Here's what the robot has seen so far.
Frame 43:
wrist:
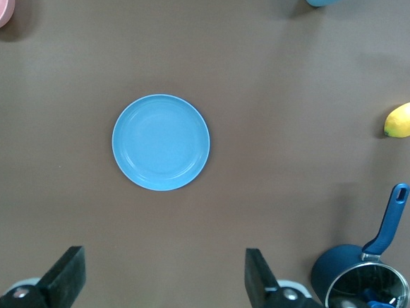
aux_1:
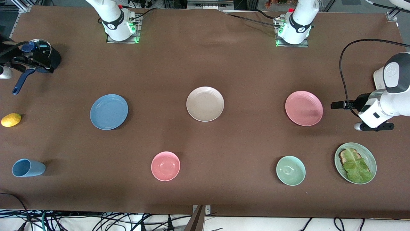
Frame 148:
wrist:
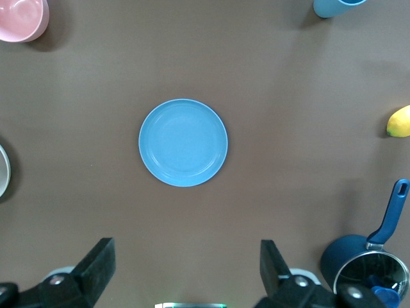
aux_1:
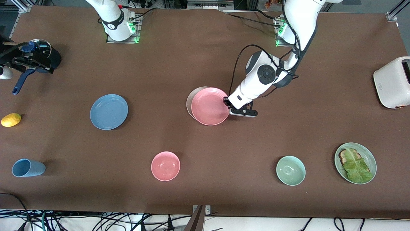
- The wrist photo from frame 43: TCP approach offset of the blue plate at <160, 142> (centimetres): 41.3
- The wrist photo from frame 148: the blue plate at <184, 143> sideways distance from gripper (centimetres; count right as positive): -3.6
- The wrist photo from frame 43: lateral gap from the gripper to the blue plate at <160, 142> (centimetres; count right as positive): -3.7
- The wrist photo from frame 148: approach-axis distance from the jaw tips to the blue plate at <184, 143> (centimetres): 41.1
